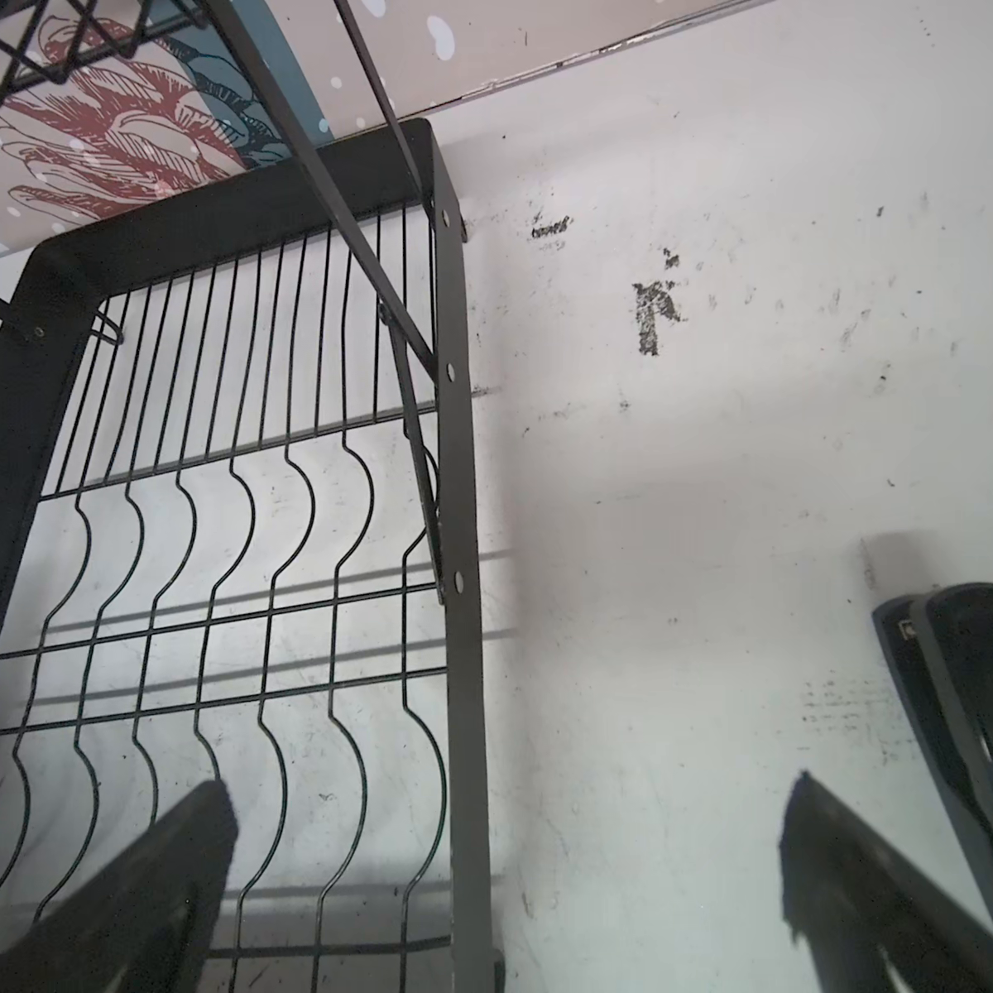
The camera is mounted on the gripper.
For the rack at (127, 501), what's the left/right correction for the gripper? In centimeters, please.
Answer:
Looks like 23.5 centimeters to the left.
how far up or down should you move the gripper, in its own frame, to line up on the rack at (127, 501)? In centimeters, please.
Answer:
The gripper should go 7.7 centimeters down.
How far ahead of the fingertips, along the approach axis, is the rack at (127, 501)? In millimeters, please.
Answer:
250 millimeters.
